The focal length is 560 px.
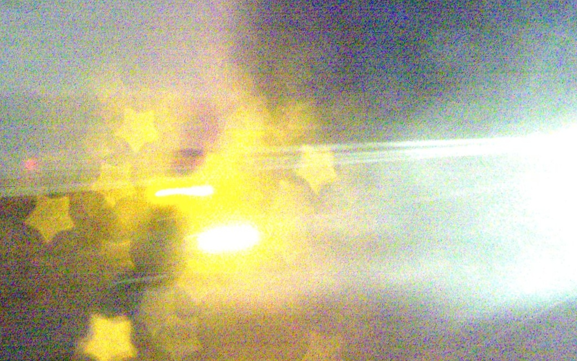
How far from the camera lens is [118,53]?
11.0ft

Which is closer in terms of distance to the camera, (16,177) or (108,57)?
(16,177)

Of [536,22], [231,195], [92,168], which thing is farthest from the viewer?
[536,22]

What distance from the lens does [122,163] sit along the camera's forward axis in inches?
134

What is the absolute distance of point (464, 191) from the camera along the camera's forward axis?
468 inches

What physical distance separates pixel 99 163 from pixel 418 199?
8.06 meters

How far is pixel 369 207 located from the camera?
31.1 feet

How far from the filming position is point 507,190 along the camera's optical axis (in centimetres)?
1198

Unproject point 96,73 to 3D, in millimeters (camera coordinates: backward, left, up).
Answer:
(-3249, 1156, 615)

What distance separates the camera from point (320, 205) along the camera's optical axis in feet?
30.8

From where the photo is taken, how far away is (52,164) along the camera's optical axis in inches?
120

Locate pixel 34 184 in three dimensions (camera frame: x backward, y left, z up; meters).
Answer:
(-2.97, 1.39, -0.02)

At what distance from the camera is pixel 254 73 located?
40113 mm

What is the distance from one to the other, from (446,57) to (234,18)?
79.7 feet

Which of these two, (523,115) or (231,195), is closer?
(231,195)

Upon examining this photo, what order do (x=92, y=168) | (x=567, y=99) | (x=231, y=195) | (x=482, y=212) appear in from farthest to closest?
(x=567, y=99) > (x=231, y=195) > (x=482, y=212) > (x=92, y=168)

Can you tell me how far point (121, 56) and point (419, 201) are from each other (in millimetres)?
7859

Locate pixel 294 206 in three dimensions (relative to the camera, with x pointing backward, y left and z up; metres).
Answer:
(-9.32, -0.07, -0.40)

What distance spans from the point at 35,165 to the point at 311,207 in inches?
264

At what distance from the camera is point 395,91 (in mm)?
37716

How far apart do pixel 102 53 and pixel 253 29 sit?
33492 millimetres

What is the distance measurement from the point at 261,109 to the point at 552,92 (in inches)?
1647

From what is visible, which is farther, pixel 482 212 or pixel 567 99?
pixel 567 99
